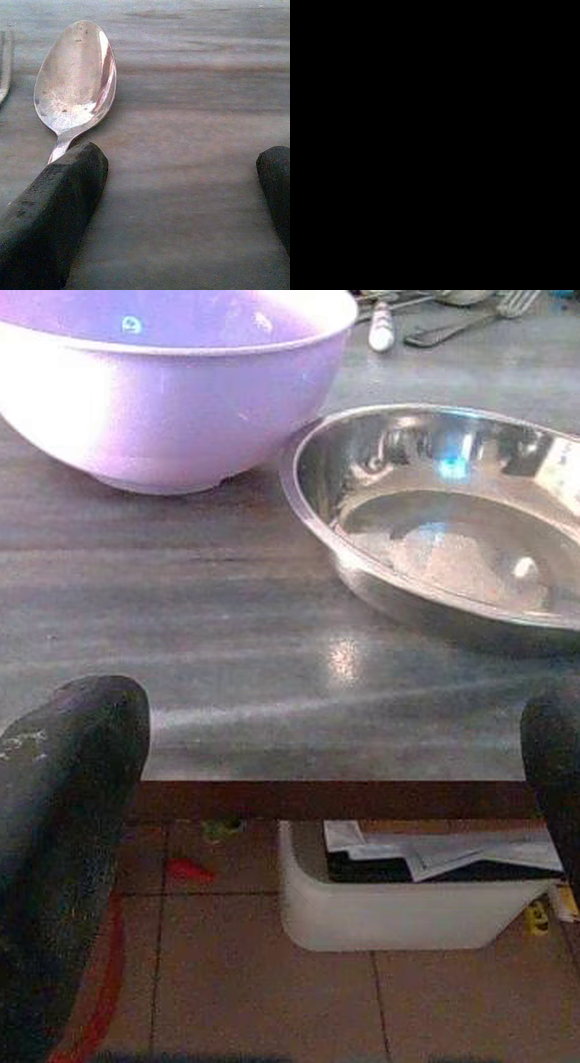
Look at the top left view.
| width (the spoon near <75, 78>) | 40 mm. |
